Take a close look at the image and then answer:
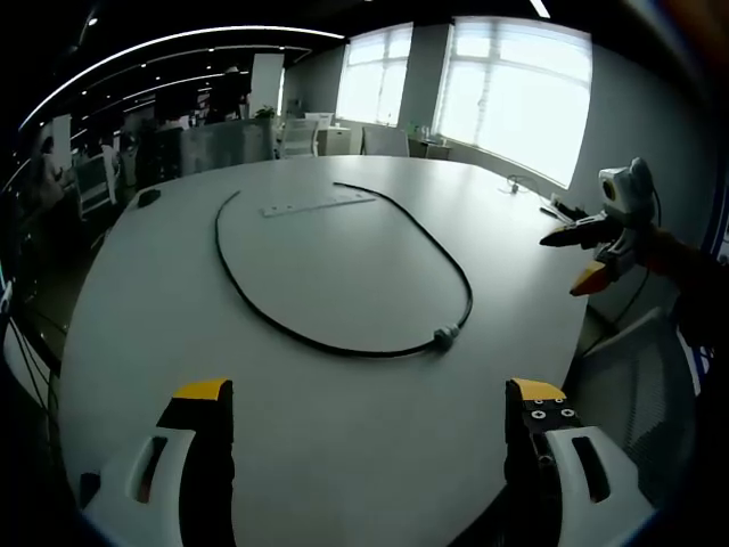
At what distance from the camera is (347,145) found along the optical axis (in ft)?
11.16

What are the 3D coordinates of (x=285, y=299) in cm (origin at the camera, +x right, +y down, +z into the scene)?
(-10.6, 3.0, 29.2)

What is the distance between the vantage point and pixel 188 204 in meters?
0.49

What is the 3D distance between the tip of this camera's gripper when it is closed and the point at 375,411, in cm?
10.3

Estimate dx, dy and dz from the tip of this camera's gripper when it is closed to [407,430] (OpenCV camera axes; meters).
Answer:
(0.031, 0.080, 0.067)

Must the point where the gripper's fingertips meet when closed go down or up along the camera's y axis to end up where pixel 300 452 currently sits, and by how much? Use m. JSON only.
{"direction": "down", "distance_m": 0.087}

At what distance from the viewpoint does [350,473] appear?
145 mm

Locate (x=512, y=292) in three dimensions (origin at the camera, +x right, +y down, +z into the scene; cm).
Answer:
(25.4, 2.9, 37.3)

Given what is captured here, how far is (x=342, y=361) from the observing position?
0.770ft

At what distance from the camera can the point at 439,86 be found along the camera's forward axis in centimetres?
239.6

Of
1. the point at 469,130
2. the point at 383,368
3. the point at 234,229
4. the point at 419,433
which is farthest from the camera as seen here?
the point at 469,130

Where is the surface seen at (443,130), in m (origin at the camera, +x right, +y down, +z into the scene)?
(0.997, -1.931, 2.673)

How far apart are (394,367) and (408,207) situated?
468mm

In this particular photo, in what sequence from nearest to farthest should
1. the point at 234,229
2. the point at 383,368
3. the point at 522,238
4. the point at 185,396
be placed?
the point at 185,396 < the point at 383,368 < the point at 234,229 < the point at 522,238

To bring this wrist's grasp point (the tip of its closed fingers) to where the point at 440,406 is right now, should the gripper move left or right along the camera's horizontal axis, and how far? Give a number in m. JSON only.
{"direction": "right", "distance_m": 0.067}

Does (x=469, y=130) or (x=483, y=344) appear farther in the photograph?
(x=469, y=130)

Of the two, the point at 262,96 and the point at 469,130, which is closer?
the point at 469,130

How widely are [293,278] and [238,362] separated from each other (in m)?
0.15

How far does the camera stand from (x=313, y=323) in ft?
0.88

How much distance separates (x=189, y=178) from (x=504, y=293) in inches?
41.82

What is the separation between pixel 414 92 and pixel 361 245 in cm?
359.5

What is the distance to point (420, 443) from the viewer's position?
17.2 cm

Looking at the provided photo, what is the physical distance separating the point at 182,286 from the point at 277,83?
22.989 ft

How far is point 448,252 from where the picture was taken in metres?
0.44

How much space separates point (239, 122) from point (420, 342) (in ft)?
3.71

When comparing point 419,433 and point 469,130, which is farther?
point 469,130

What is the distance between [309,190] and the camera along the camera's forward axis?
62.2cm
